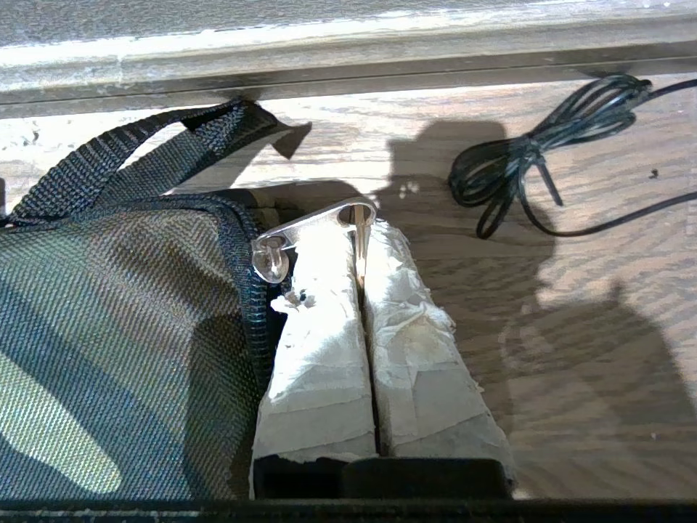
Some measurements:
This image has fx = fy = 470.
What's the range from the camera to point x=637, y=229 (centimetres)?
Answer: about 28.3cm
Can you tell how far point x=682, y=80 is from the camera (centimetres)?
Answer: about 26.6cm
Between point x=584, y=246 and point x=412, y=72, which is further from where the shot was taken?
Answer: point x=584, y=246
Please compare point x=295, y=70 and point x=645, y=118 and say which is nearer to the camera.
Answer: point x=295, y=70
What is the distance between the camera and point x=335, y=138 (centimetres)?
Answer: about 28.1cm
What is the true 3D distance from point x=412, y=72 to point x=584, y=246 (centimetres)?
Answer: about 14.6cm
